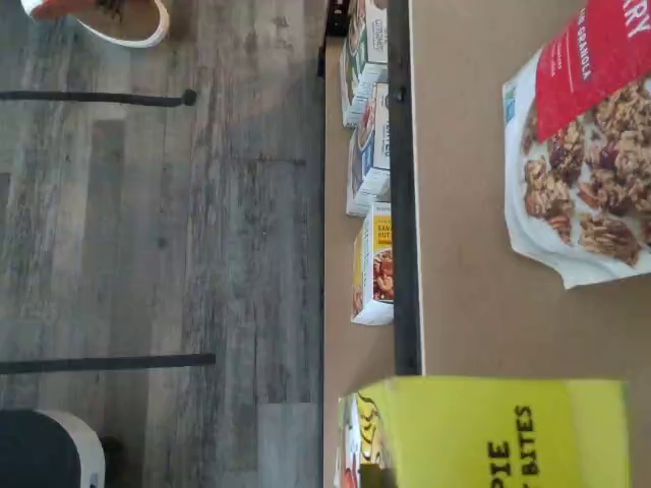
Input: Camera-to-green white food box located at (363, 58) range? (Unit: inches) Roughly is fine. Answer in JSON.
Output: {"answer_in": 34}
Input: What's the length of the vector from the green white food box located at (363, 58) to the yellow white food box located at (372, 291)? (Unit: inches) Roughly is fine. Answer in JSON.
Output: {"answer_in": 13}
